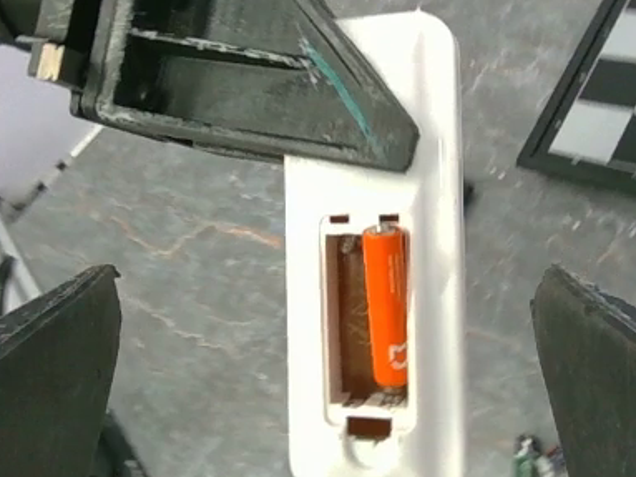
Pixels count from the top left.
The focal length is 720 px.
**Question:** Find out if pixel (472, 130) is farther than 20 centimetres from the camera
Return a boolean.
**Answer:** True

**Question:** How far away does pixel (269, 256) sit from the point where this was shot?
**Answer:** Judging by eye, pixel (269, 256) is 50.9 centimetres from the camera.

**Question:** How far back from pixel (412, 80) is pixel (467, 220) along the optical axis?
**Answer:** Relative to the camera, pixel (467, 220) is deeper than pixel (412, 80) by 25.5 centimetres.

**Question:** Determine whether pixel (341, 268) or pixel (161, 341) is closer to the camera.
**Answer:** Depth-wise, of pixel (341, 268) and pixel (161, 341), the nearer is pixel (341, 268).

**Question:** Please tell me the depth of pixel (103, 398) as seen from the camera.
**Answer:** The range from the camera to pixel (103, 398) is 14.1 centimetres.

**Question:** Give an estimate of the distance between pixel (472, 130) and pixel (412, 80).
**Answer:** Taking depth into account, pixel (472, 130) and pixel (412, 80) are 29.9 centimetres apart.

